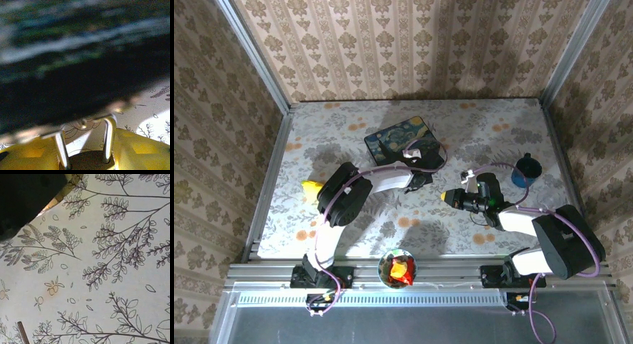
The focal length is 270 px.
<question>At what distance from the camera does point column 84, row 280 appear (cm)? Tell me briefly.</question>
<answer>It's about 15.9 centimeters away.</answer>
<question>How far does the camera sit from point column 137, row 299 (cm)? Tell me briefly.</question>
<answer>13.4 centimeters, roughly.</answer>
<question>How far is point column 66, row 331 from me, looking through this camera (cm)? Tell me briefly.</question>
<answer>16.1 centimeters from the camera.</answer>
<question>I need to know: is point column 138, row 250 over 20 centimeters from the camera? Write 1 for yes and 0 for no.</question>
<answer>0</answer>
